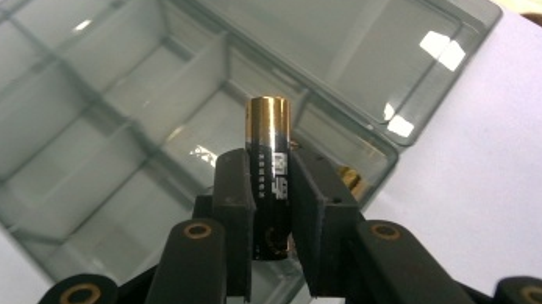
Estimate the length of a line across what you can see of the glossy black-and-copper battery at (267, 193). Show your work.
Physical size ≈ 4.6 cm
Edges: (267, 97), (267, 259)
Size in pixels = 259 − 97 = 162 px
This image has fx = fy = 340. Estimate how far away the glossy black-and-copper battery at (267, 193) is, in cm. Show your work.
Distance = focal length × physical size / size in pixels = 340 × 4.6 / 162 = 9.7 cm
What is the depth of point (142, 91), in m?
0.20
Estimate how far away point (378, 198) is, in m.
0.18
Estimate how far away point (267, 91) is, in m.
0.20
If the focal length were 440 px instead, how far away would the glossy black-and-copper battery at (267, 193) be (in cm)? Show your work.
Distance = focal length × physical size / size in pixels = 440 × 4.6 / 162 = 12.5 cm
